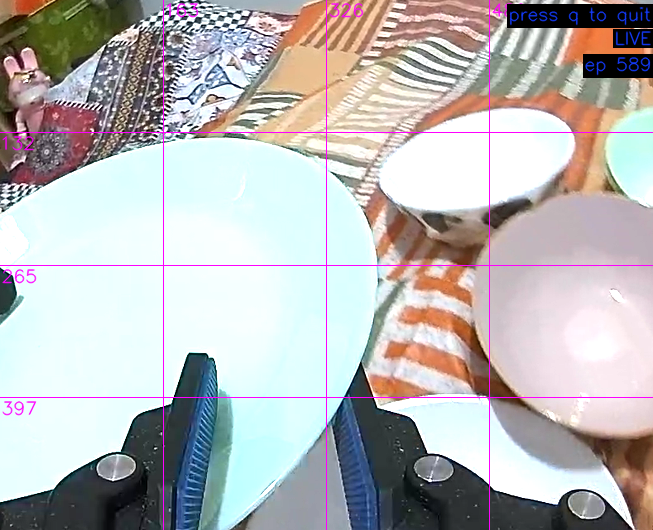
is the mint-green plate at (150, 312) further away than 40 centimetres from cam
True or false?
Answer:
False
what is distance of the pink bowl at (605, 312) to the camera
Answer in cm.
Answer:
Roughly 28.8 centimetres
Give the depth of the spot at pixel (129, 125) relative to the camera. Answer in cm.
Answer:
Roughly 91.4 centimetres
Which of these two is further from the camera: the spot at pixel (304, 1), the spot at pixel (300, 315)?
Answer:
The spot at pixel (304, 1)
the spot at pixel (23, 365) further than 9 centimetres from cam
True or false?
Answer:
True
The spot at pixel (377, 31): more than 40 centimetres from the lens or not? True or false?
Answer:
True
